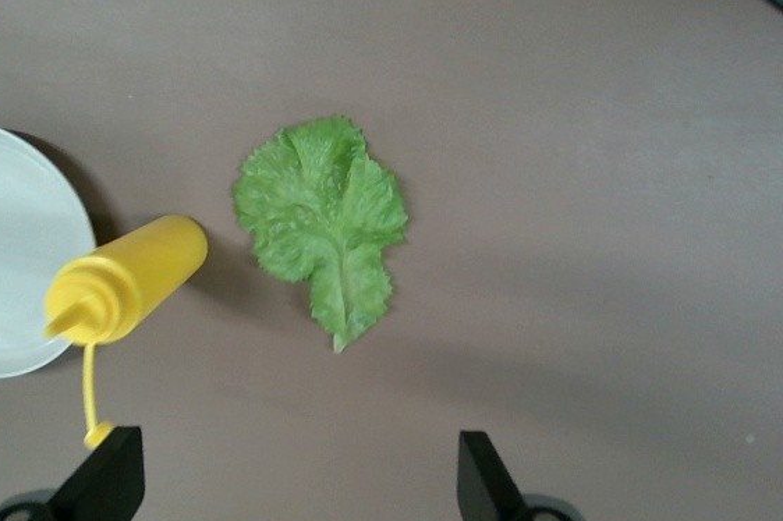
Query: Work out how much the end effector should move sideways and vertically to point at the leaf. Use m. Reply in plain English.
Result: The move is 0.001 metres right and 0.050 metres up.
